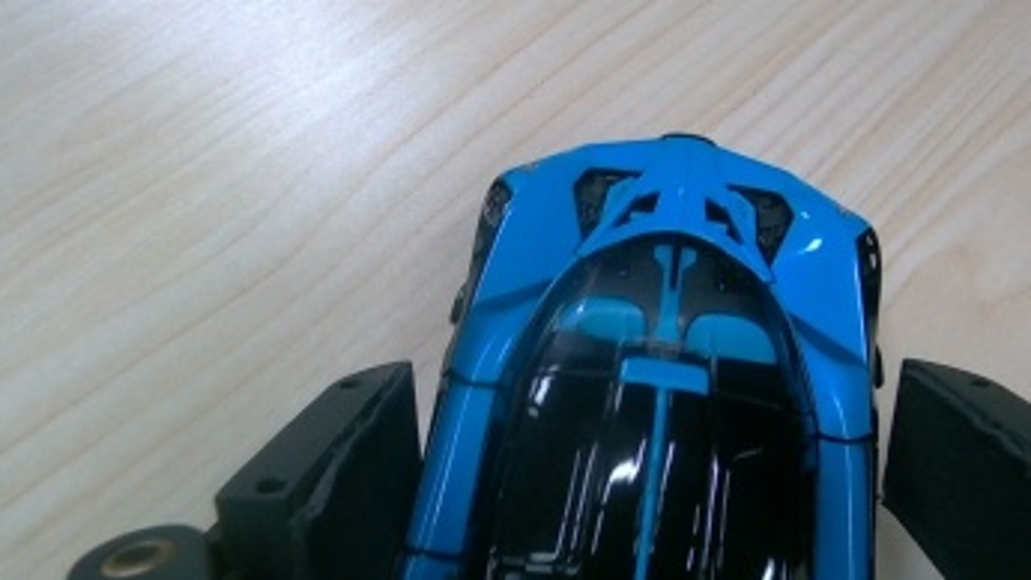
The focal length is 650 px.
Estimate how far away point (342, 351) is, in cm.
12.4
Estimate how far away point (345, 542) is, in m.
0.070
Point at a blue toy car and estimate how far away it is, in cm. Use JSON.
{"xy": [638, 566], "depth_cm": 6.7}
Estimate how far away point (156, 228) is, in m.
0.136
